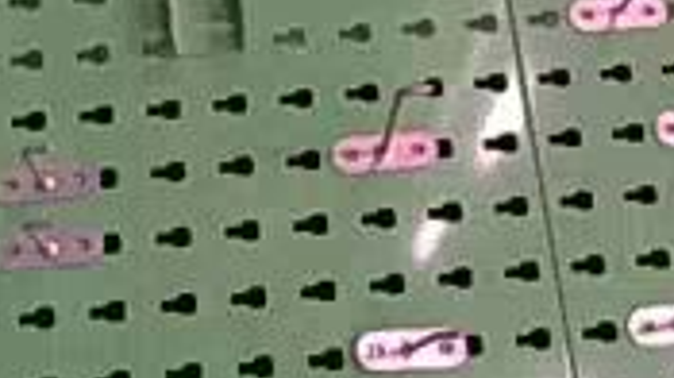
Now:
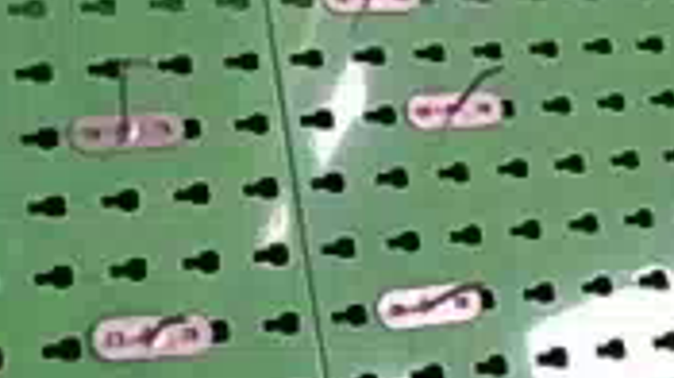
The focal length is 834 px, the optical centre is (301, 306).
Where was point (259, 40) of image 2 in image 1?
[507, 60]
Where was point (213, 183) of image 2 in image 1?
[465, 201]
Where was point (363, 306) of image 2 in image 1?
[614, 322]
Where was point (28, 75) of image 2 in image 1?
[292, 100]
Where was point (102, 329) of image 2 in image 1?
[364, 341]
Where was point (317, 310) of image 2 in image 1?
[568, 326]
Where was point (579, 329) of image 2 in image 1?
out of view
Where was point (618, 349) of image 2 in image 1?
out of view
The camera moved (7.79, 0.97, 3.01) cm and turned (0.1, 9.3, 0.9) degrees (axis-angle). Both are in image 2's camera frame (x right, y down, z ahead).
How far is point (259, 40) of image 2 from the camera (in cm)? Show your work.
Same point in image 1: (507, 60)
Lens distortion: small
Corrected for the turn = (507, 60) rotated by (-0.1, -9.3, -0.9) degrees = (364, 66)
Shift in x = 364 - 259 = 105 px
Pixels from centre = 364 - 301 = 63 px
Depth = (focal length * move right - pixels from centre * move ahead) / shift = (834 * 7.79 - 63 * 3.01) / 105 = (6496.86 - 189.63) / 105 = 6307.23 / 105 = 60.1 cm
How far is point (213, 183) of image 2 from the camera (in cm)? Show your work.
Same point in image 1: (465, 201)
Lens distortion: small
Corrected for the turn = (465, 201) rotated by (-0.1, -9.3, -0.9) degrees = (326, 203)
Shift in x = 326 - 213 = 113 px
Pixels from centre = 326 - 301 = 25 px
Depth = (focal length * move right - pixels from centre * move ahead) / shift = (834 * 7.79 - 25 * 3.01) / 113 = (6496.86 - 75.25) / 113 = 6421.61 / 113 = 56.8 cm
